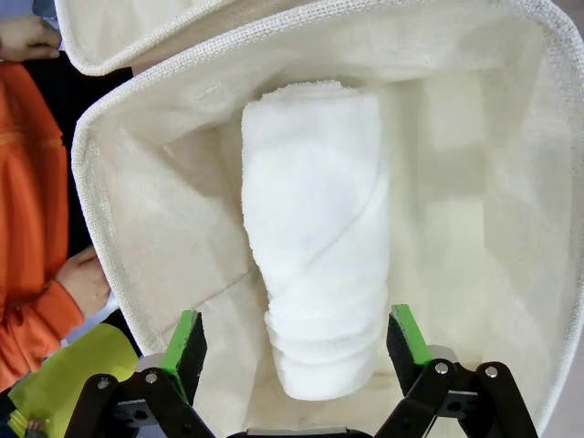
Estimate how far from the lens the point at <375, 23> is. I need it in centimeters. Format: JSON
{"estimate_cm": 9.6}

Of the point at <155, 333> and the point at <151, 117>, which one is farther from the camera? Format: JSON
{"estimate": "point at <155, 333>"}

Identify whichever of the point at <330, 325> and the point at <453, 239> lies farther from the camera. Format: JSON
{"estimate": "point at <453, 239>"}

I'm trying to figure out if the point at <413, 25> or the point at <266, 155> is closer to the camera. Which? Format: JSON
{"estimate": "point at <413, 25>"}

distance camera the white towel located at <315, 237>
I need it in centimeters. Format: JSON
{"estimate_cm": 16.7}

What distance is there between the point at <453, 239> and the white towel located at <315, 237>? I need it in centimeters. Format: JSON
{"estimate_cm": 11.9}

From the point at <375, 23>, how far is the point at <330, 325>? I need it in centimeters. Format: JSON
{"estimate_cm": 15.5}

